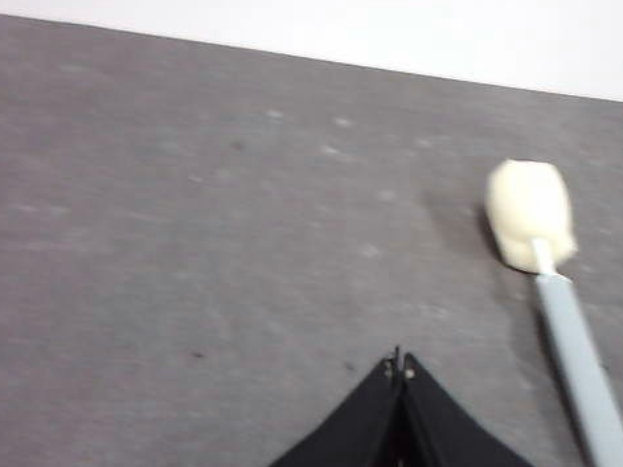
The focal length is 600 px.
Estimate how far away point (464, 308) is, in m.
0.358
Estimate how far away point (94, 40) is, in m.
0.615
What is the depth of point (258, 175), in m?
0.447
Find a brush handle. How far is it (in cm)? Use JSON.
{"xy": [605, 435], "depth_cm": 27.9}
